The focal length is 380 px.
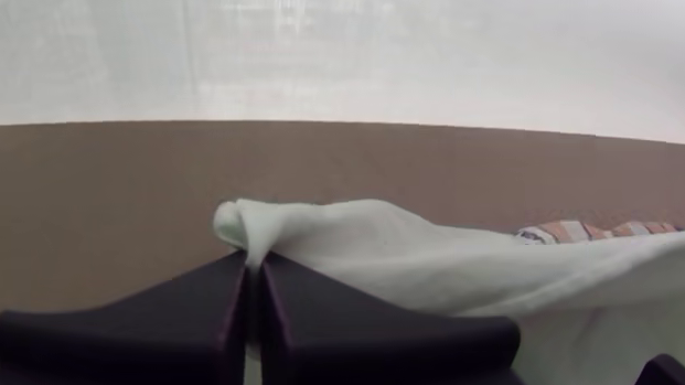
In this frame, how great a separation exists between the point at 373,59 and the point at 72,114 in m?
0.300

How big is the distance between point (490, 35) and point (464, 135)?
12.0cm

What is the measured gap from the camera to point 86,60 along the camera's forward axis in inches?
10.70

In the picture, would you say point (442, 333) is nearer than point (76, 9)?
Yes

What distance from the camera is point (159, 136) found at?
0.795ft

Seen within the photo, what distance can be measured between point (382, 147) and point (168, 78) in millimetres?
200

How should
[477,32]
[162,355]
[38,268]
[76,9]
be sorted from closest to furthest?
[162,355] < [38,268] < [76,9] < [477,32]

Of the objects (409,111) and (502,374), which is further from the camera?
(409,111)

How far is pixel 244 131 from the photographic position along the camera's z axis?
259 millimetres

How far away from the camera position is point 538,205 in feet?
0.896

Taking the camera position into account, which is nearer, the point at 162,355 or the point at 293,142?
the point at 162,355

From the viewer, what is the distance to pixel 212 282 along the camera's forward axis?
74 mm

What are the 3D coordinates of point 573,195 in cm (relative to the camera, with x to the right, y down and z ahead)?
(20.4, 0.7, 28.9)

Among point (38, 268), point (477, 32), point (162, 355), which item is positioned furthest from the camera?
point (477, 32)

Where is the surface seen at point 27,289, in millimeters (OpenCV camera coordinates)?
(-175, 62, 158)

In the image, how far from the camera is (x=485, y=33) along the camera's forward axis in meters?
0.333

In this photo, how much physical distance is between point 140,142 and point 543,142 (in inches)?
13.37

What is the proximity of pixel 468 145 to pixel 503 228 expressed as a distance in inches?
2.99

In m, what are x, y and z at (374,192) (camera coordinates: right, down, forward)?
(0.021, 0.000, 0.250)

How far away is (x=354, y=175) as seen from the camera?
255 mm

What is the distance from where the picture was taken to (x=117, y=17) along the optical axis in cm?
25.5

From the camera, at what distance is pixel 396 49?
1.081 ft

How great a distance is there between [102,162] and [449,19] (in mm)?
316
